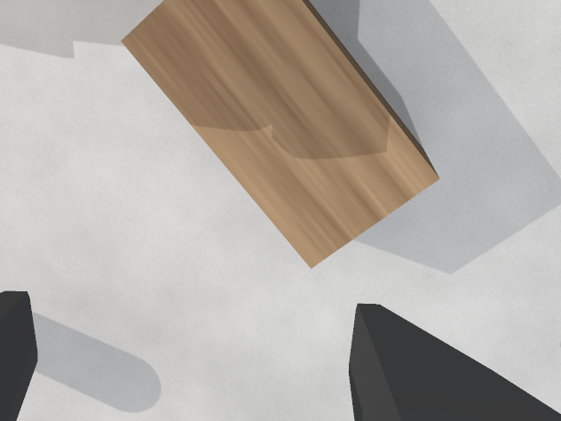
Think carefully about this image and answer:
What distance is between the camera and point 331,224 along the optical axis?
20.6cm

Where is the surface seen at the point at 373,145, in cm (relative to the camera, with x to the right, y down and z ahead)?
(2.8, -2.0, 19.7)

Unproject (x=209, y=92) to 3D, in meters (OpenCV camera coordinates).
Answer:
(-0.022, -0.036, 0.196)

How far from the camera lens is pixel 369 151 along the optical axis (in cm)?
19.7

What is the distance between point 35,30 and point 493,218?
0.187 m

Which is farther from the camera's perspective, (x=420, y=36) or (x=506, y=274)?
(x=506, y=274)

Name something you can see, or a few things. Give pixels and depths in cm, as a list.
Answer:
- block (284, 113): 19.6 cm

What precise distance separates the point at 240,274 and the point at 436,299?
0.257ft

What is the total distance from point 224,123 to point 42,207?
10.5 centimetres

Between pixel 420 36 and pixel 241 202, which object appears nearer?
pixel 420 36

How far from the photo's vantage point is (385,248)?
0.251 m

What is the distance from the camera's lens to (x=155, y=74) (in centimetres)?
19.6

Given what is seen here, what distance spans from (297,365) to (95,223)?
0.340 feet

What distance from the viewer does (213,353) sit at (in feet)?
0.895

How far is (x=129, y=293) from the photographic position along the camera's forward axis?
0.879 ft

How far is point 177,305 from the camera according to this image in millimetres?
267

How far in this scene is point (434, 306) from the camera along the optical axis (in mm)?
256
